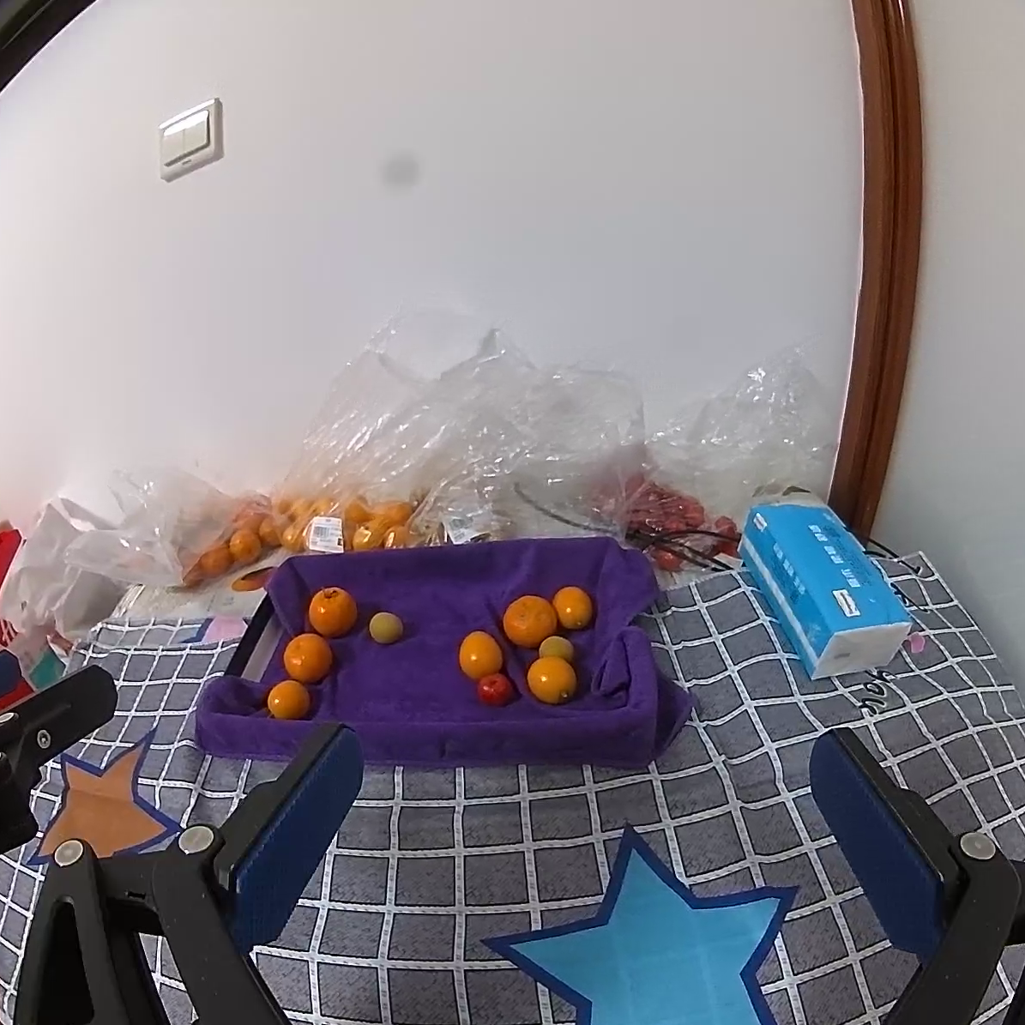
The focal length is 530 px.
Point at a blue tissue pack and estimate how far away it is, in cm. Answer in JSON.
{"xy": [841, 615], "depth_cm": 35.2}
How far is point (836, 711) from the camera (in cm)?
34.7
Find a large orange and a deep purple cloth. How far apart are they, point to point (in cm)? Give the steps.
Large orange: at (532, 618), depth ≈ 40.4 cm
Deep purple cloth: at (407, 700), depth ≈ 37.3 cm
Gap across the image ≈ 11.0 cm
Depth gap = 40.4 - 37.3 = 3.1 cm
Total distance = √(gap across the image² + depth gap²) = √(11.0² + 3.1²) = 11.4 cm
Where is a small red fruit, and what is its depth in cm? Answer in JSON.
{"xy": [493, 689], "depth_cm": 36.3}
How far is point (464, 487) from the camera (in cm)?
48.9
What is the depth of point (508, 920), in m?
0.247
